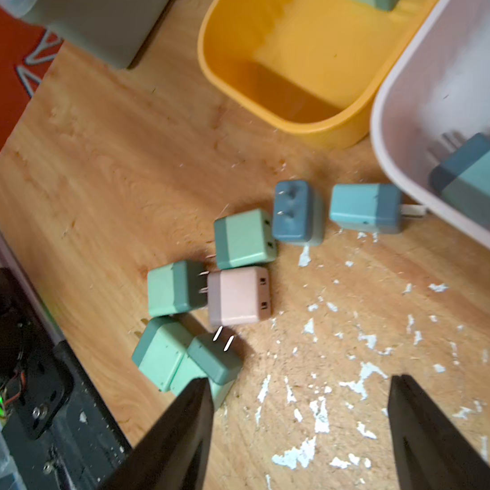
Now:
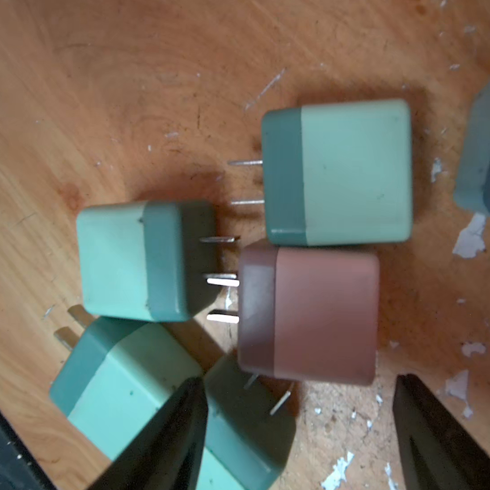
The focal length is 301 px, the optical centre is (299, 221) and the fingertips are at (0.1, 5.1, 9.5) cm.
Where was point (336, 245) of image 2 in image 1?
[242, 265]
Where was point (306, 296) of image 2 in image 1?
[231, 284]
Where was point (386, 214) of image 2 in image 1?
[255, 249]
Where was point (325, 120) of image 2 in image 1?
[233, 219]
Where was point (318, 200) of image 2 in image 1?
[233, 249]
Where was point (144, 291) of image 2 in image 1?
[172, 298]
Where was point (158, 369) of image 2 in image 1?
[178, 336]
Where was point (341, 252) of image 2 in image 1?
[244, 267]
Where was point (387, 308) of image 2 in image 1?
[276, 295]
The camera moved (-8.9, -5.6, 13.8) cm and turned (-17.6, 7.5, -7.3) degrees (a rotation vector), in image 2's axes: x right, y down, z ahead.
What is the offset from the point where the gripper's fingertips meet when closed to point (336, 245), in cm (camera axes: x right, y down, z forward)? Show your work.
Same point in image 1: (242, 265)
Lens distortion: small
Without the rotation = (242, 265) rotated by (17.6, -7.5, 7.3) degrees = (200, 161)
Shift in x = 200 - 336 = -136 px
Pixels from centre = 200 - 299 = -99 px
Depth = (focal length * move right - pixels from centre * move ahead) / shift = (301 * (-8.9) - (-99) * 13.8) / (-136) = (-2678.9 - (-1366.2)) / (-136) = -1312.7 / (-136) = 9.7 cm
Right of the camera = (x - centre x) * depth / focal length = (336 - 299) * 9.7 / 301 = 1.2 cm
Down from the camera = (y - centre y) * depth / focal length = (245 - 221) * 9.7 / 301 = 0.8 cm
Offset = (right, down, depth) - fingertips = (1.2, 0.8, 9.7) - (0.1, 5.1, 9.5) = (1.1, -4.3, 0.2) cm
Would the fingertips close on that exact spot? no
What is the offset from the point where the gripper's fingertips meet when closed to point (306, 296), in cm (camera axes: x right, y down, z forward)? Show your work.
Same point in image 1: (231, 284)
Lens distortion: small
Without the rotation = (231, 284) rotated by (17.6, -7.5, 7.3) degrees = (187, 179)
Shift in x = 187 - 306 = -119 px
Pixels from centre = 187 - 299 = -112 px
Depth = (focal length * move right - pixels from centre * move ahead) / shift = (301 * (-8.9) - (-112) * 13.8) / (-119) = (-2678.9 - (-1545.6)) / (-119) = -1133.3 / (-119) = 9.5 cm
Right of the camera ≈ 0.2 cm
Down from the camera ≈ 2.2 cm
Offset = (right, down, depth) - fingertips = (0.2, 2.2, 9.5) - (0.1, 5.1, 9.5) = (0.1, -2.9, 0.0) cm
Would the fingertips close on that exact spot? no
